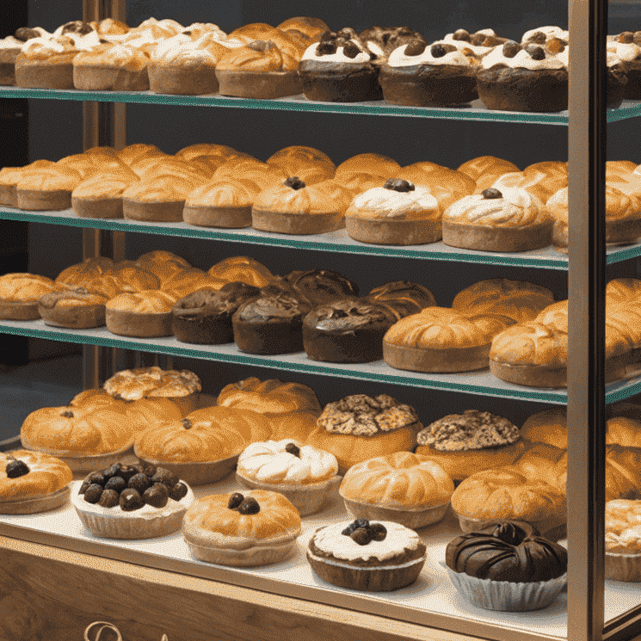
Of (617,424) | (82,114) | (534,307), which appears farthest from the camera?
(82,114)

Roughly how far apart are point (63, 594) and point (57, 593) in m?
0.02

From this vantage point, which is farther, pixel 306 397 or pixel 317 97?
pixel 306 397

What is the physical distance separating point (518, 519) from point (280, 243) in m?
0.86

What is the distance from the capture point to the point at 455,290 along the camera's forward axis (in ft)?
13.8

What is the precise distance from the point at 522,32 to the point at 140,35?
3.37 ft

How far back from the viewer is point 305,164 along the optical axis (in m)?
4.05

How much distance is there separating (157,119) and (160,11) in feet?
1.10

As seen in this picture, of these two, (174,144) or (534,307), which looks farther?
(174,144)

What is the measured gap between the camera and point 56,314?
410 centimetres

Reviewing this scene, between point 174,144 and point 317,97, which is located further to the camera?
point 174,144

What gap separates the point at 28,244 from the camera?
4280mm

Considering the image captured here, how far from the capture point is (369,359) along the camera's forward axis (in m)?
3.61

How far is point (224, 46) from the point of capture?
12.4 ft

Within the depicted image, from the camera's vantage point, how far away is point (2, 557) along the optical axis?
3.77m

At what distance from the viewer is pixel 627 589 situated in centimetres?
324

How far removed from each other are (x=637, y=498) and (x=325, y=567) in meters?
0.70

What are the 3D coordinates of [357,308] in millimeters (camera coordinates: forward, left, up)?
(3687, -90, 30)

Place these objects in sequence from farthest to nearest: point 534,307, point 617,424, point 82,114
point 82,114
point 534,307
point 617,424

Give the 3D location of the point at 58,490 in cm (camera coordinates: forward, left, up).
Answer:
(394, 67, -43)

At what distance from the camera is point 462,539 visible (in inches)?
129

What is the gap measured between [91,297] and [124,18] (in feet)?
3.18

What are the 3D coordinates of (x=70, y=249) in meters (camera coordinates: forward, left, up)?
(4.39, 0.72, 0.21)
